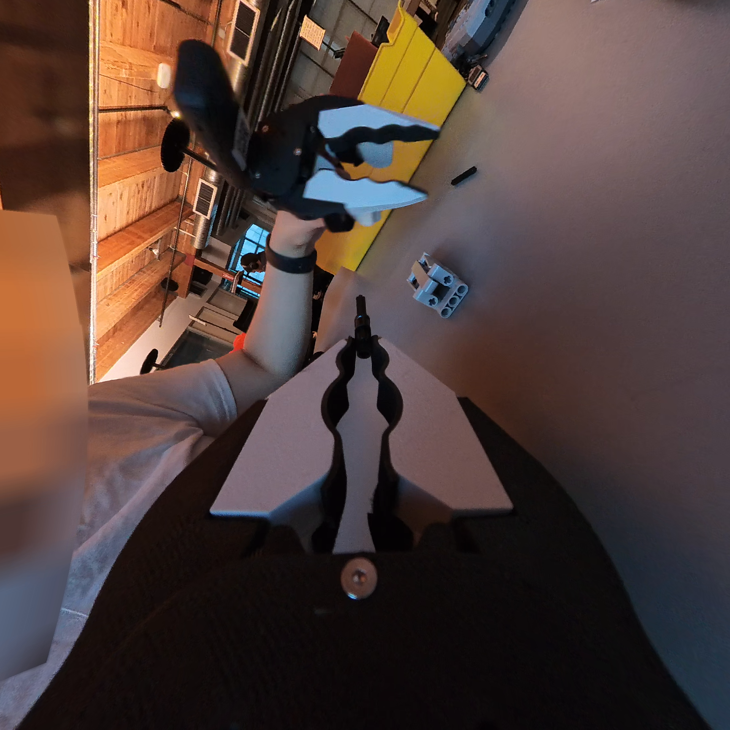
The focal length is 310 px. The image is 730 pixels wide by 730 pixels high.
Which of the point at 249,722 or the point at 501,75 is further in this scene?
the point at 501,75

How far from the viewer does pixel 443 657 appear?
0.04 m

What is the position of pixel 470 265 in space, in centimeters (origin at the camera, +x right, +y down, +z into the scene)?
(6.6, -6.2, 19.2)

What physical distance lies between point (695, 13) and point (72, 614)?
50.5 cm

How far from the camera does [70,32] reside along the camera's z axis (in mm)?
1861

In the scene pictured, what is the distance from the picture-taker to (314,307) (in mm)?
1251

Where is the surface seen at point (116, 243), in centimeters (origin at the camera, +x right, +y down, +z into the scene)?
(-387.7, -188.7, 477.1)

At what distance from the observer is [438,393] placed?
0.10 metres

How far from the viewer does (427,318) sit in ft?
0.71

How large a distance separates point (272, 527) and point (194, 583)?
1.5 centimetres

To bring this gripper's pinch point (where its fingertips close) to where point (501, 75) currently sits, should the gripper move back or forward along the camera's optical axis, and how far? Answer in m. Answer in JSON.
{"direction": "forward", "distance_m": 0.116}

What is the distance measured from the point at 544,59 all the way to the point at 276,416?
0.976 feet

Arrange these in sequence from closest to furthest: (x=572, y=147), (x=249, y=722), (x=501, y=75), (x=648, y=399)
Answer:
(x=249, y=722) → (x=648, y=399) → (x=572, y=147) → (x=501, y=75)

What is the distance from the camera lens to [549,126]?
0.17m

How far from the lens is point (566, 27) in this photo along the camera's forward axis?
201 millimetres

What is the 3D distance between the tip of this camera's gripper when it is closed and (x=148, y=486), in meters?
0.32

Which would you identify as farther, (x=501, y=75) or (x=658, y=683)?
(x=501, y=75)

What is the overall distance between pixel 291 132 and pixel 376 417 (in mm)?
251

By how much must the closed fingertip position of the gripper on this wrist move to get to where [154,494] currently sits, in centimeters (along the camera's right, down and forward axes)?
(-21.7, 14.8, 16.6)

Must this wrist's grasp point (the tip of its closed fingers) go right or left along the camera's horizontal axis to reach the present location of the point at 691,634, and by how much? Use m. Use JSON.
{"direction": "right", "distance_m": 0.068}

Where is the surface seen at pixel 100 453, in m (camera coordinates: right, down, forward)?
(-0.287, 0.096, 0.333)

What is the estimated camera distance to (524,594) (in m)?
0.05

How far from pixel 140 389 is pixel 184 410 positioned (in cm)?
6.2

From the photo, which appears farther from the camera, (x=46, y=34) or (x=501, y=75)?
(x=46, y=34)

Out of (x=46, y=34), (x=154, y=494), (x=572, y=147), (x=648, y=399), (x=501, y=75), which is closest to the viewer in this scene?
(x=648, y=399)

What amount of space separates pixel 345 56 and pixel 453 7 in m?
3.35

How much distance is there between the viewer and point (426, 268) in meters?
0.21
